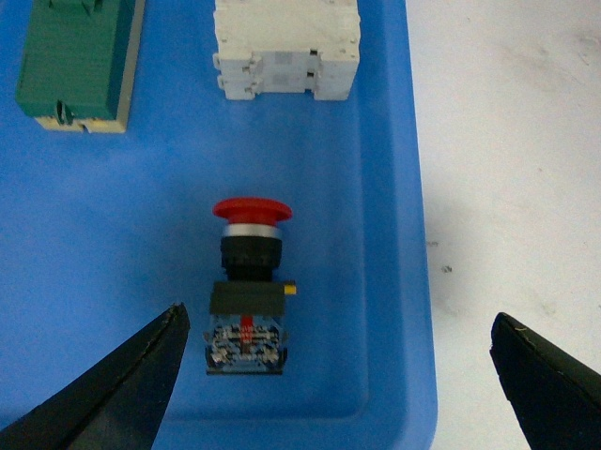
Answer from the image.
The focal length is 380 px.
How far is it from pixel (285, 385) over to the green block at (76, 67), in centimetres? That's roughly 18.3cm.
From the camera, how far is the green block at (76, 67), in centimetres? That's 17.9cm.
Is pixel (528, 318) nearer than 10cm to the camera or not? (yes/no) No.
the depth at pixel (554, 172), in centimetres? Looks like 22.0cm.
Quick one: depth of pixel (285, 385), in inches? It's 6.9in away.
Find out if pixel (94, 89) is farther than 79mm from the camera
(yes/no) Yes.
